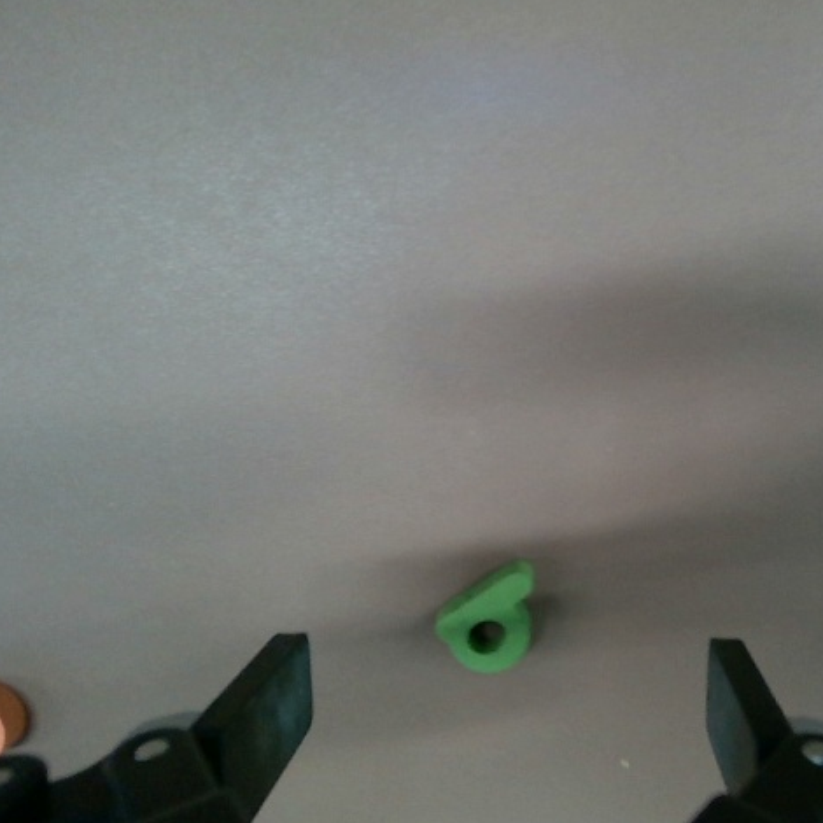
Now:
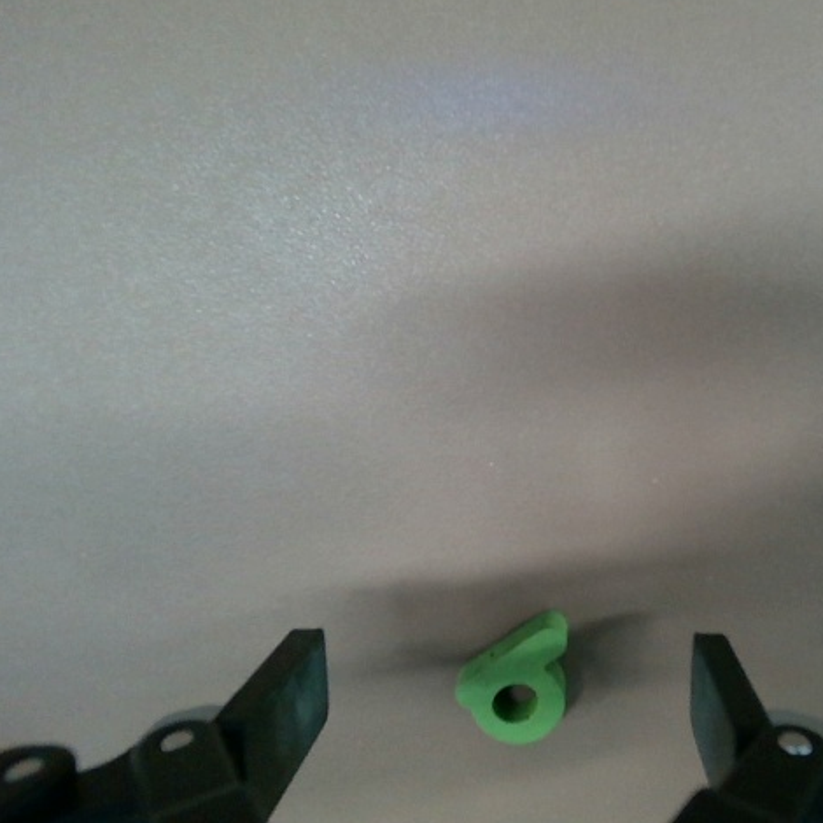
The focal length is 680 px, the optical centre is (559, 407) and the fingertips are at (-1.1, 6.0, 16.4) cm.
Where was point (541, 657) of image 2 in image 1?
[510, 598]
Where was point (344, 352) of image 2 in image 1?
[348, 334]
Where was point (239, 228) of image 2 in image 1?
[260, 224]
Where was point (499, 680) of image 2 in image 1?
[474, 617]
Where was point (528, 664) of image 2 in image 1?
[499, 604]
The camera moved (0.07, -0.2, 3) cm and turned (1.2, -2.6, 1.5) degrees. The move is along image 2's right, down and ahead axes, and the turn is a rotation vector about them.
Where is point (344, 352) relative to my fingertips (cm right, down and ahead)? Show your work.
In image 1: (348, 334)
Lens distortion: small
With the camera's turn undone = (348, 334) rotated by (-1.2, 2.6, -1.5) degrees = (380, 354)
Parallax in x = 380 - 344 = 36 px
Pixels from centre = 380 - 559 = -179 px
Depth = (focal length * move right - pixels from centre * move ahead) / parallax = (680 * 0.07 - (-179) * 3) / 36 = (47.6 - (-537)) / 36 = 584.6 / 36 = 16.2 cm
Right of the camera = (x - centre x) * depth / focal length = (344 - 559) * 16.2 / 680 = -5.1 cm
Down from the camera = (y - centre y) * depth / focal length = (352 - 407) * 16.2 / 680 = -1.3 cm
From the fingertips = (right, down, depth) - fingertips = (-5.1, -1.3, 16.2) - (-1.1, 6.0, 16.4) = (-4.0, -7.3, -0.2) cm
Is that point where the fingertips would close? no
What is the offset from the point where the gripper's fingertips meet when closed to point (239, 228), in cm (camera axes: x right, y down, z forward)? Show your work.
In image 1: (260, 224)
Lens distortion: small
With the camera's turn undone = (260, 224) rotated by (-1.2, 2.6, -1.5) degrees = (293, 250)
Parallax in x = 293 - 239 = 54 px
Pixels from centre = 293 - 559 = -266 px
Depth = (focal length * move right - pixels from centre * move ahead) / parallax = (680 * 0.07 - (-266) * 3) / 54 = (47.6 - (-798)) / 54 = 845.6 / 54 = 15.7 cm
Right of the camera = (x - centre x) * depth / focal length = (239 - 559) * 15.7 / 680 = -7.4 cm
Down from the camera = (y - centre y) * depth / focal length = (228 - 407) * 15.7 / 680 = -4.1 cm
From the fingertips = (right, down, depth) - fingertips = (-7.4, -4.1, 15.7) - (-1.1, 6.0, 16.4) = (-6.3, -10.1, -0.7) cm
Is that point where the fingertips would close? no
